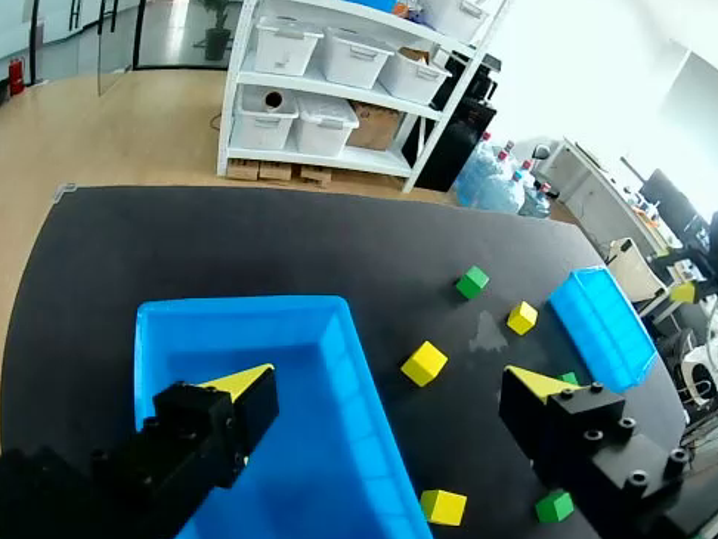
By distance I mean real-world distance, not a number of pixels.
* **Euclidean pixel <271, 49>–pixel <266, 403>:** 53.7 inches
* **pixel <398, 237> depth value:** 17.3 inches
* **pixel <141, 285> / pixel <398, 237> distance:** 13.3 inches
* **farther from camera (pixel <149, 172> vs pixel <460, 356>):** pixel <149, 172>
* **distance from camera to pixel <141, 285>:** 10.5 inches
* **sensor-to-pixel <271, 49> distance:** 40.0 inches
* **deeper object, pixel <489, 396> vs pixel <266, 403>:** pixel <489, 396>
